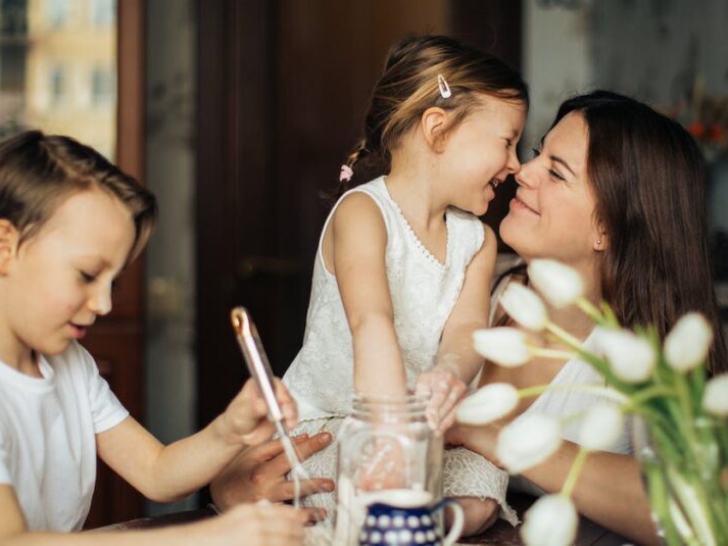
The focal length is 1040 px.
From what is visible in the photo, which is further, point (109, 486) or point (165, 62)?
point (165, 62)

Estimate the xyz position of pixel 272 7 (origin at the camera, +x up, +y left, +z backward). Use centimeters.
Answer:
(86, 30, -339)

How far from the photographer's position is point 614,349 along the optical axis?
0.79 meters

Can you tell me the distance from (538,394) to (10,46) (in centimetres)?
195

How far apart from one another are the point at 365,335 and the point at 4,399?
0.45m

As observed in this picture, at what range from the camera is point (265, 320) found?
3454mm

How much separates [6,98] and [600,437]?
8.33 feet

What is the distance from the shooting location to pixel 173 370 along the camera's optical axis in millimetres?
3617

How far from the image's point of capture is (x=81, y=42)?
2.95 meters

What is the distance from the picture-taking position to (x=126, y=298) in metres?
2.93

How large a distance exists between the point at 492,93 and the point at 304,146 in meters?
1.80

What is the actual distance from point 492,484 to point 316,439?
0.27 m

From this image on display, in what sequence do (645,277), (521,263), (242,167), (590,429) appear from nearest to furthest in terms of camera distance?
(590,429)
(645,277)
(521,263)
(242,167)

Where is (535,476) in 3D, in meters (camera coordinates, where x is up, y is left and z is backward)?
(-0.27, -0.23, -1.38)

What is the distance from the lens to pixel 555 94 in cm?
362

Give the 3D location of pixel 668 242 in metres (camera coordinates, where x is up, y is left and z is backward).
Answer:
(0.05, -0.50, -1.69)

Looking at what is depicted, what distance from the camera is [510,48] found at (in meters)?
3.50

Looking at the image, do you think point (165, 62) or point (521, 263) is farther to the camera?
point (165, 62)

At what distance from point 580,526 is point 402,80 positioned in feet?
2.59

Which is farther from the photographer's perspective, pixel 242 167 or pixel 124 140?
pixel 242 167

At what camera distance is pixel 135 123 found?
9.45 ft

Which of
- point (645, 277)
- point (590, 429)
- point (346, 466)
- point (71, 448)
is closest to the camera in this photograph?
point (590, 429)

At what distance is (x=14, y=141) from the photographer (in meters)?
1.20
